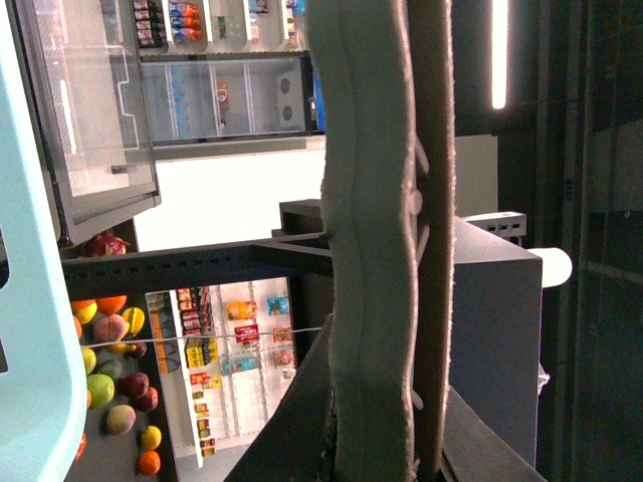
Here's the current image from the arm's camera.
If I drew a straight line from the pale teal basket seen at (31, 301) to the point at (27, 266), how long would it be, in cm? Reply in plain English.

Straight-line distance, the pale teal basket seen at (31, 301) to the point at (27, 266): 1.9 cm.

